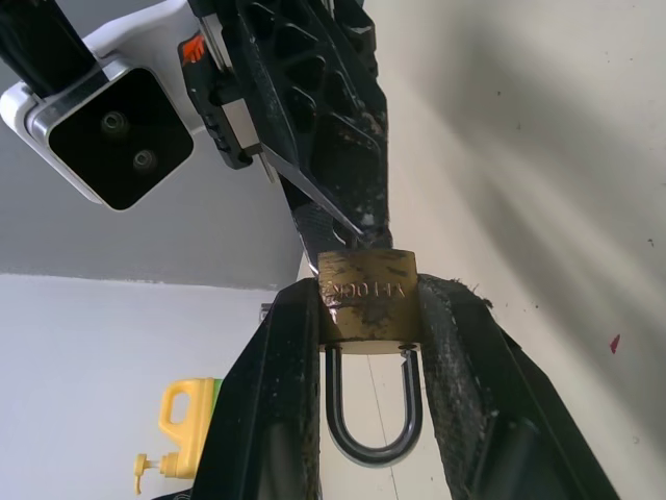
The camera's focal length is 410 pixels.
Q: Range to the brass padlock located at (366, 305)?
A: 3.5 inches
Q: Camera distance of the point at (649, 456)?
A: 5.1 inches
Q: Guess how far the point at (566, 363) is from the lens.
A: 6.4 inches
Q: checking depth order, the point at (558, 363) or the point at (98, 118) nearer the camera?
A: the point at (98, 118)
